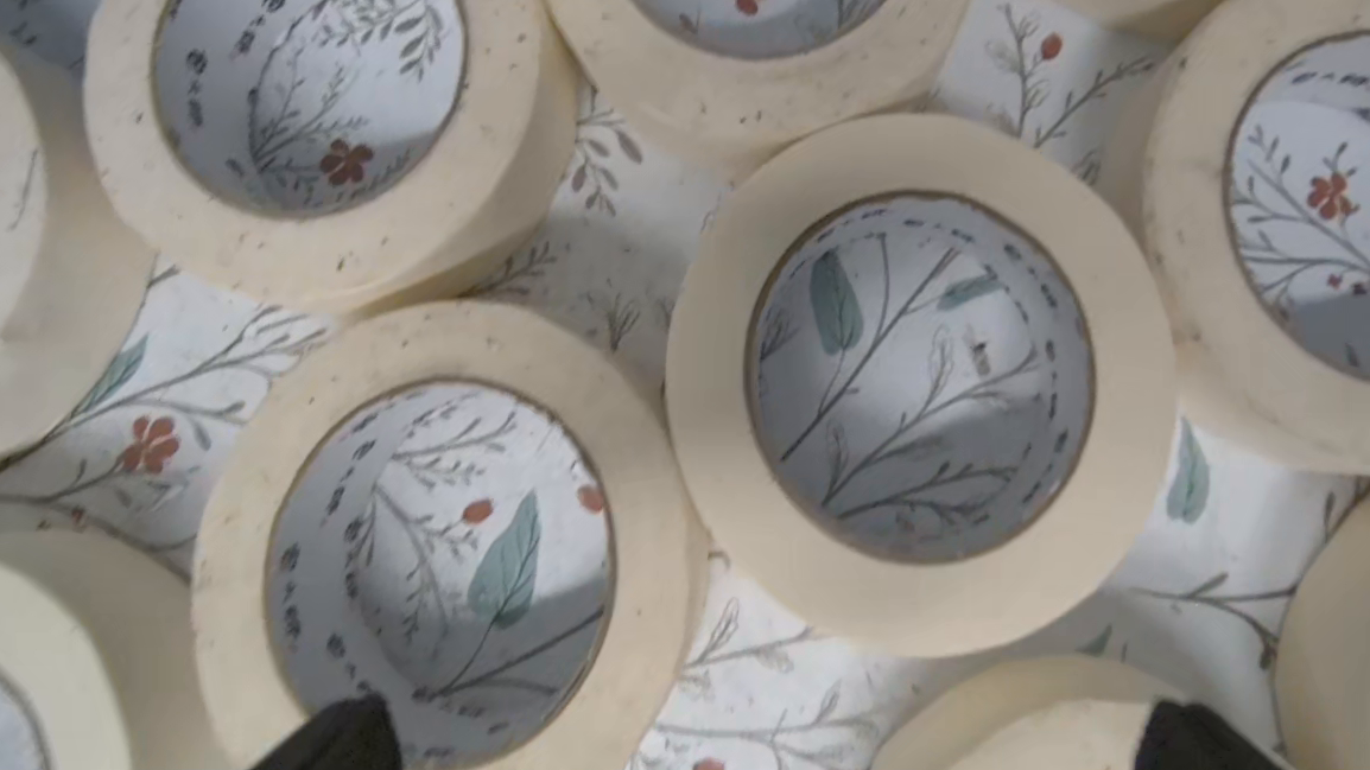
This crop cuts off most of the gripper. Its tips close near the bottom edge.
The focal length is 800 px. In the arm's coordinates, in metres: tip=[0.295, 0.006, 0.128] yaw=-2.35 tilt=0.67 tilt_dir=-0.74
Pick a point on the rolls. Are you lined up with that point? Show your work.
Rolls: at (918, 380)
Where the gripper would land, going straight down: (797, 617)
Error right in the picture ≈ 0.033 m
Error up in the picture ≈ 0.054 m
Picture right, in the arm's axes = (cos(yaw), sin(yaw)) = (cos(-2.35), sin(-2.35)) = (-0.703, -0.711)
Picture up, in the arm's axes = (-sin(yaw), cos(yaw)) = (0.711, -0.703)
Move = error right × picture right + error up × picture up = 0.033 × (-0.703, -0.711) + 0.054 × (0.711, -0.703) = (0.015, -0.061) m
New position = tip + move = (0.295, 0.006) + (0.015, -0.061) = (0.310, -0.055) m
Distance to move = √(0.015² + (-0.061)²) = 0.063 m
Lined up (within 0.02 m)? 0.063 ≥ 0.02, so no
